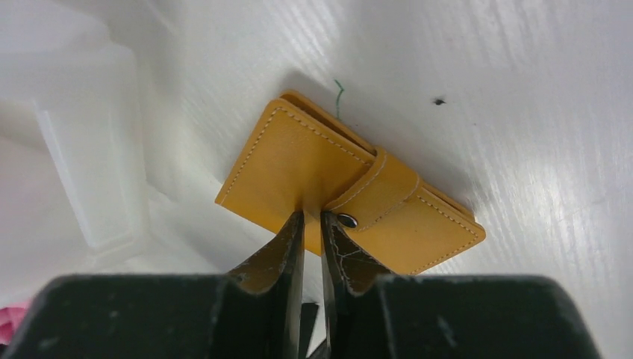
Relative to pixel column 20, row 57, pixel column 592, row 315 is further back by 0.097 metres.
From the lens, pixel column 290, row 235 is about 0.110 metres away.
The camera is separated from pixel column 422, row 132 by 0.125 metres.
Measured in 3D, the distance from pixel column 592, row 315 to pixel column 71, row 183 is 0.269 metres.
Looking through the camera, pixel column 71, row 183 is about 0.122 metres away.
